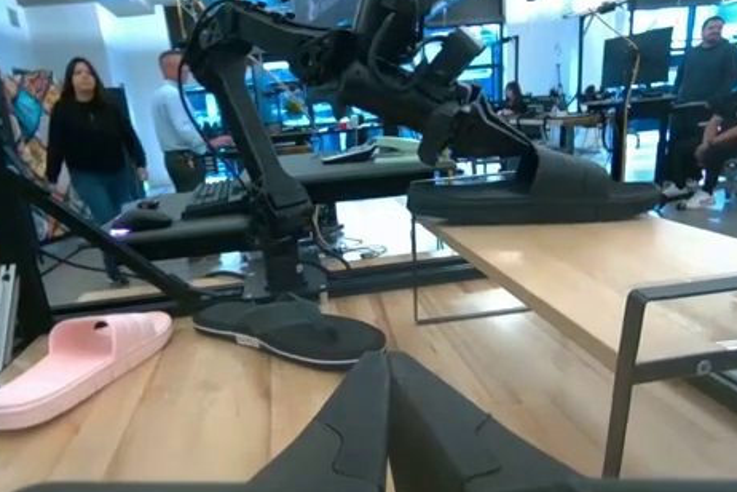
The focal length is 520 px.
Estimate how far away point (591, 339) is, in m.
0.28
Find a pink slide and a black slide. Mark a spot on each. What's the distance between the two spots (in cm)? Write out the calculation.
Pink slide: at (99, 345), depth ≈ 59.2 cm
Black slide: at (323, 341), depth ≈ 58.1 cm
Offset across the image ≈ 25.6 cm
Depth offset = 59.2 - 58.1 = 1.1 cm
Distance = √(offset across the image² + depth offset²) = √(25.6² + 1.1²) = 25.6 cm
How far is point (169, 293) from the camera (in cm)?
76.2
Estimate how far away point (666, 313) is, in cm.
24.9
